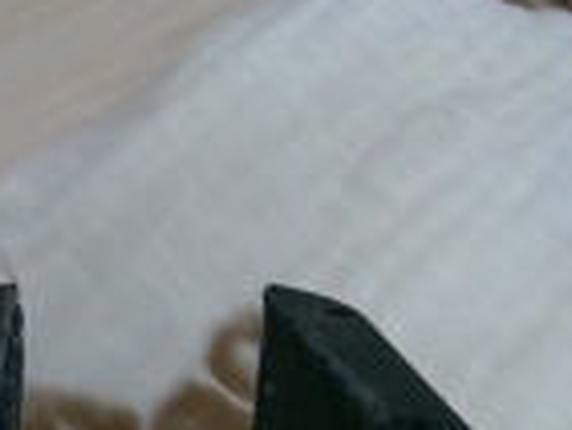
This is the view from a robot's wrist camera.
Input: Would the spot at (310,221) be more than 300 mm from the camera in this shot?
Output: No.
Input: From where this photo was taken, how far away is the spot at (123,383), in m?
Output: 0.162 m.
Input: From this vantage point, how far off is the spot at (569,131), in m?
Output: 0.218 m.
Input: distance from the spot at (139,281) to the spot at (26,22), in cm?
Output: 7.5 cm.
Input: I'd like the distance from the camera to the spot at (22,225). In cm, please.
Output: 17.7 cm.
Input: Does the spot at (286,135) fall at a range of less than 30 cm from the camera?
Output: Yes.
